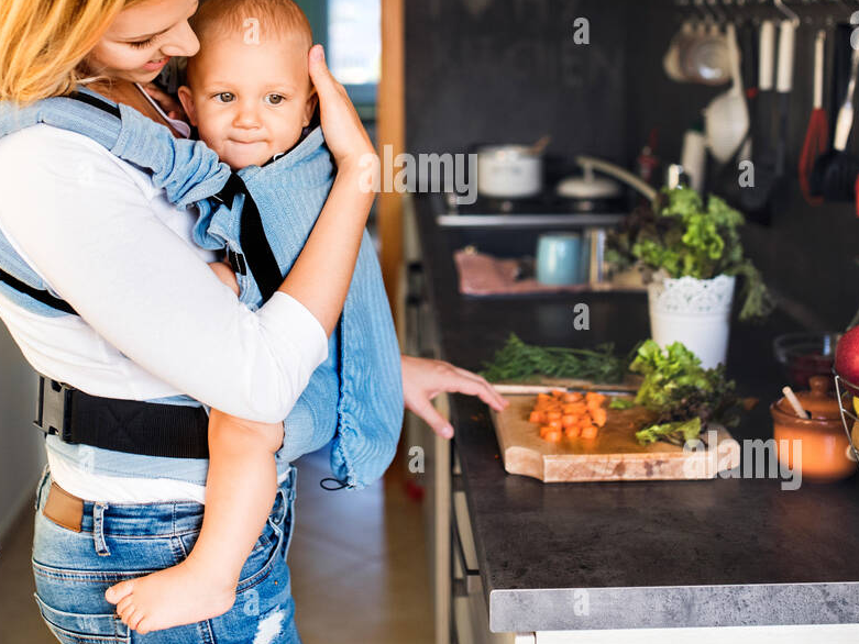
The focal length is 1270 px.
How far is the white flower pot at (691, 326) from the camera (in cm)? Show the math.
Endpoints: (704, 279), (704, 368)
Physical size ≈ 13.5 cm
Size in the image = 368 − 279 = 89 px
Distance = focal length × physical size ÷ size in the image = 1270 × 13.5 ÷ 89 = 192.6 cm
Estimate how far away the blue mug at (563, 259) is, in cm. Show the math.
Endpoints: (560, 232), (560, 287)
Physical size ≈ 11.6 cm
Size in the image = 287 − 232 = 55 px
Distance = focal length × physical size ÷ size in the image = 1270 × 11.6 ÷ 55 = 267.9 cm
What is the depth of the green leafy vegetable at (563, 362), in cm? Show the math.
Endpoints: (485, 365), (626, 367)
Physical size ≈ 21.3 cm
Size in the image = √((626 − 485)² + (367 − 365)²) = 141 px
Distance = focal length × physical size ÷ size in the image = 1270 × 21.3 ÷ 141 = 191.9 cm
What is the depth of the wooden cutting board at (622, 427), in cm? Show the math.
Endpoints: (495, 433), (739, 464)
Physical size ≈ 29.4 cm
Size in the image = √((739 − 495)² + (464 − 433)²) = 246 px
Distance = focal length × physical size ÷ size in the image = 1270 × 29.4 ÷ 246 = 151.8 cm
